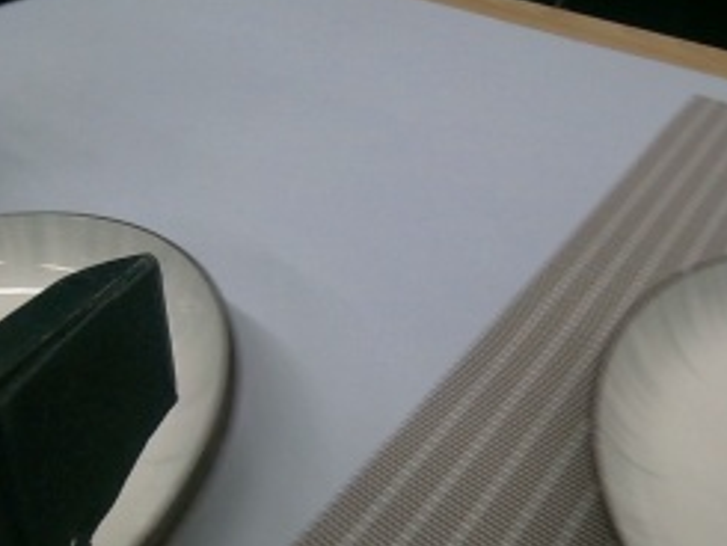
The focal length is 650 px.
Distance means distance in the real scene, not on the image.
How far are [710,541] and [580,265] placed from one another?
0.401 ft

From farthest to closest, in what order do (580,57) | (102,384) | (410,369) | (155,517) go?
(580,57) > (410,369) > (155,517) > (102,384)

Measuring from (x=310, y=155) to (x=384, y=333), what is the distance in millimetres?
135

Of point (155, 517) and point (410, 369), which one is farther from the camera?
point (410, 369)

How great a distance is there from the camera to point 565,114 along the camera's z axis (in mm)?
365

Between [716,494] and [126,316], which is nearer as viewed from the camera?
[126,316]

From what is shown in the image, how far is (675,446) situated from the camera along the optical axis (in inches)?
7.74

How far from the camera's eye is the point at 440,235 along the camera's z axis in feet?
0.955

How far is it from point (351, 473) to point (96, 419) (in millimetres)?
144

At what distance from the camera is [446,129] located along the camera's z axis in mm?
362

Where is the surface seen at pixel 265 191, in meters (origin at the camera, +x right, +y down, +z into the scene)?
(-0.047, -0.040, 0.326)

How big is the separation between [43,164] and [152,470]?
216 mm

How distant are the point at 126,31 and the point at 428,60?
226 millimetres

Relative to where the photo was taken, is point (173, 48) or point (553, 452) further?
point (173, 48)

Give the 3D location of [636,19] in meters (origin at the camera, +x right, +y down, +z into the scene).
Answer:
(0.718, -0.668, 1.613)

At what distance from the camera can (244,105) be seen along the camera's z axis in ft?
1.291

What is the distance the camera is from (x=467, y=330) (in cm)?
24.8

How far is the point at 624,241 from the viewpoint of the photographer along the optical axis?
277 mm

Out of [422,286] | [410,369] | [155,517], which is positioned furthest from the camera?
[422,286]

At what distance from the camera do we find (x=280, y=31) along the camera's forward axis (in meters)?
0.476

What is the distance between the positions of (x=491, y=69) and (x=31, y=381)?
396mm

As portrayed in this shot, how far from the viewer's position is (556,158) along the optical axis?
13.08 inches

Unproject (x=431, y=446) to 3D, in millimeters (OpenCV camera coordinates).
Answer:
(23, 57, 212)
